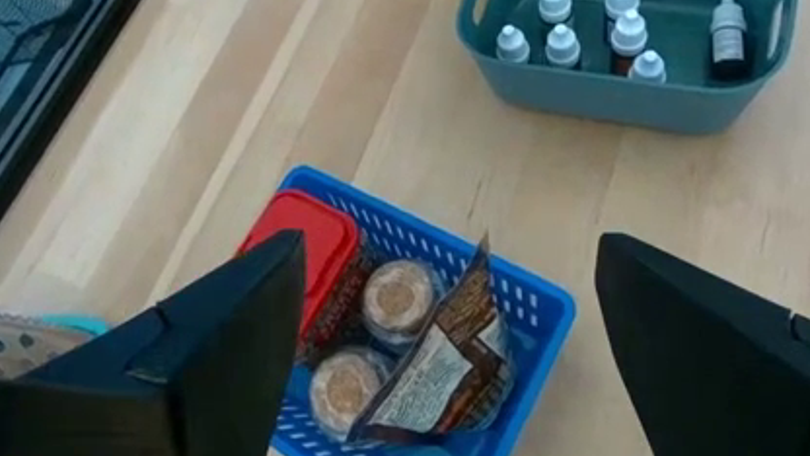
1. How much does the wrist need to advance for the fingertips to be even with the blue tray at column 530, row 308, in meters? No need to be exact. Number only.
0.13
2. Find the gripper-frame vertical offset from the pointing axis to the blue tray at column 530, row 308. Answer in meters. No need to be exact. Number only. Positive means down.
0.10
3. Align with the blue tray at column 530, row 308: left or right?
right
